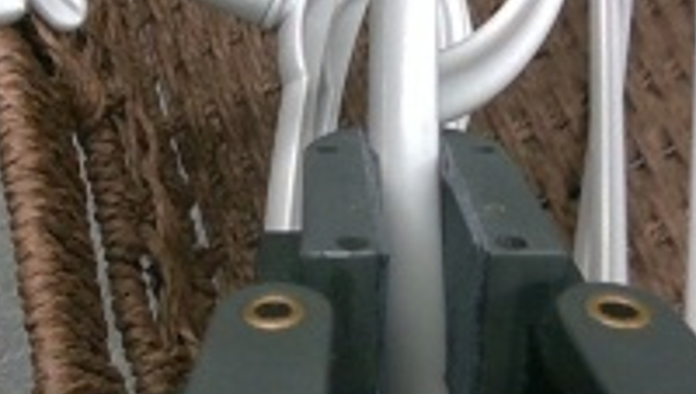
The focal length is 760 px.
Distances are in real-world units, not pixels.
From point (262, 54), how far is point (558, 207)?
4.66 inches

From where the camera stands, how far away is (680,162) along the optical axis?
246 millimetres

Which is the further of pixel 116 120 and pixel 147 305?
pixel 116 120

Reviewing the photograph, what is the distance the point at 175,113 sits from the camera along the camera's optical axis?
268 mm

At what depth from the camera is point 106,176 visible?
19.4cm

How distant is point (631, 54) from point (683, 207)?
0.192ft

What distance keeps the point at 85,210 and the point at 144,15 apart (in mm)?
147

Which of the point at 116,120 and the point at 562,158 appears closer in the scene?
the point at 116,120

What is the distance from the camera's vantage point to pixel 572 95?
25.8cm

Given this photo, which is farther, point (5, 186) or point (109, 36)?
point (109, 36)

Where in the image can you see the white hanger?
(412, 71)

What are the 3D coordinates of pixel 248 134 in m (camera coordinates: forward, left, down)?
(0.262, 0.035, -0.022)

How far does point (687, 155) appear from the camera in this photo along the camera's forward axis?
0.810ft

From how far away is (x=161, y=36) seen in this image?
28.2 centimetres

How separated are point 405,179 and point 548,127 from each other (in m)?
0.17

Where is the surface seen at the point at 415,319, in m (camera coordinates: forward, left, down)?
(0.094, -0.008, 0.015)

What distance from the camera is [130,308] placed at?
6.85 inches

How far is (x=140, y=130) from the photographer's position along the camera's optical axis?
0.22 meters
